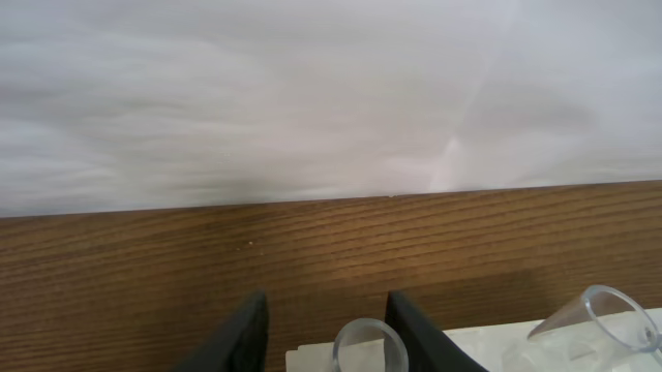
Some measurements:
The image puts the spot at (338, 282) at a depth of 0.23 meters.
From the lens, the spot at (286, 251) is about 0.24 meters away.
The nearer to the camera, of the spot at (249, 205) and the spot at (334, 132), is the spot at (334, 132).
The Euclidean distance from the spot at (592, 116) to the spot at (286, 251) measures 0.25 meters.
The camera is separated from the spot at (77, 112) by 0.20 meters.
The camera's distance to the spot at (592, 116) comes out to 0.25 meters.
